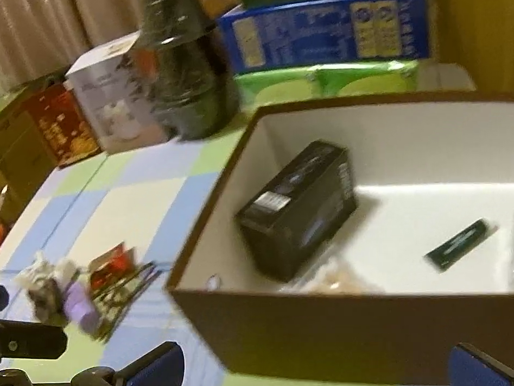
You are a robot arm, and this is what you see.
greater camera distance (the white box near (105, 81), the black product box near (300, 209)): The white box
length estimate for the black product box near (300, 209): 13.3 cm
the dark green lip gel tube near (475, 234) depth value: 36.6 cm
